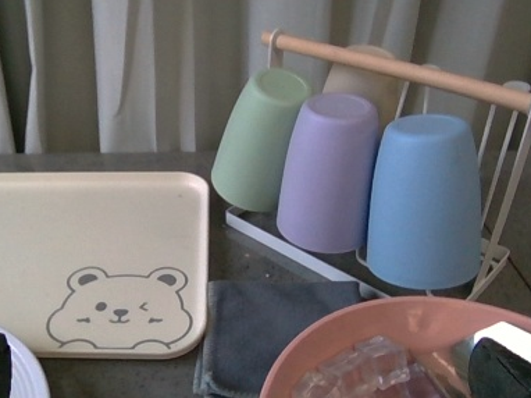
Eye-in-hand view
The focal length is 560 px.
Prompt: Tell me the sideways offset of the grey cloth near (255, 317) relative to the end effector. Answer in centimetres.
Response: right: 3.7cm

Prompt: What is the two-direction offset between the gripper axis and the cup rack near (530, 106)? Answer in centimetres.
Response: right: 21.0cm, then down: 4.1cm

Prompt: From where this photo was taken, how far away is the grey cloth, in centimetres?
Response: around 42.4cm

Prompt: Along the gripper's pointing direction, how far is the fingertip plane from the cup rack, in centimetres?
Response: around 27.5cm

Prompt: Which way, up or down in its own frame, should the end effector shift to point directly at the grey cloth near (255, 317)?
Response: down

